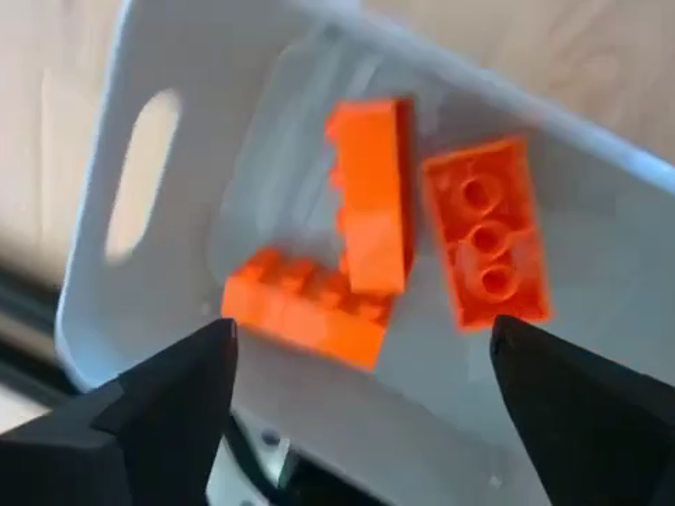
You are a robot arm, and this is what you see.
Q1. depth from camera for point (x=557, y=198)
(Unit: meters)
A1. Roughly 0.171 meters

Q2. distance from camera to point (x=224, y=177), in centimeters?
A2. Roughly 19.5 centimeters

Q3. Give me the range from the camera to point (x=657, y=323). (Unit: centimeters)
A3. Roughly 17.8 centimeters

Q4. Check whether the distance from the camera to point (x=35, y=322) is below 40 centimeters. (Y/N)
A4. Y

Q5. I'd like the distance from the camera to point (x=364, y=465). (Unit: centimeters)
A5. Roughly 19.3 centimeters

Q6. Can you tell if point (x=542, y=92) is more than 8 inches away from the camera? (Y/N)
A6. N

